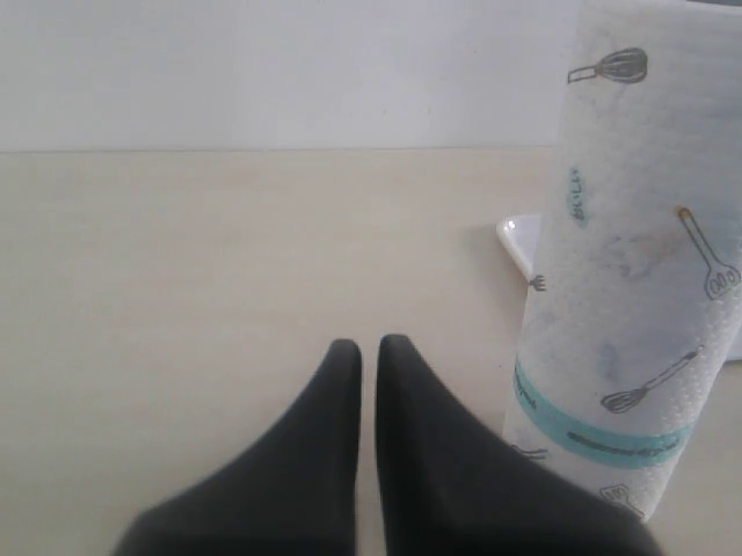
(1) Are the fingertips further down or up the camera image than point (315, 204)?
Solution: down
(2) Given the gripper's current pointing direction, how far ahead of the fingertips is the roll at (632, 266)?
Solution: 8.2 cm
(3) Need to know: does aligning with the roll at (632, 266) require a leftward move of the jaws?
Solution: no
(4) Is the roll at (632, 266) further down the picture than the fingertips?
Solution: no
